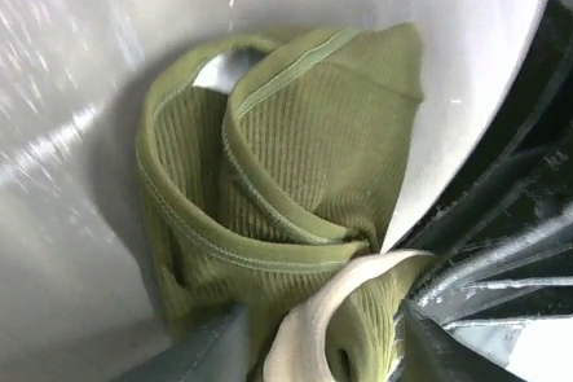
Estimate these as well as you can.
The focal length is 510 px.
Say how far the tool tip is from the ribbed green cloth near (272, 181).
4.2 cm.
